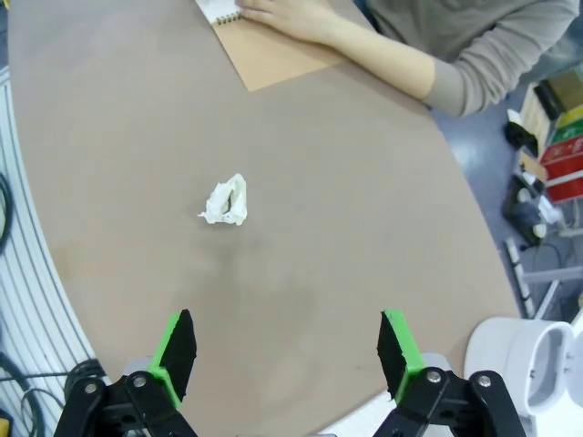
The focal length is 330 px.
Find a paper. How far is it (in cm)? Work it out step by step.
Location: (228, 200)
Opposite edges: (213, 192), (247, 212)
Apparent size = sqrt((247 - 213)**2 + (212 - 192)**2) = 39 px
Actual size ~ 4.6 cm
Distance from the camera = focal length * actual size / apparent size = 330 * 4.6 / 39 = 38.9 cm
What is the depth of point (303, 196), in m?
0.425
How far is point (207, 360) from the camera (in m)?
0.372
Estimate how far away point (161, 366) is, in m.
0.098
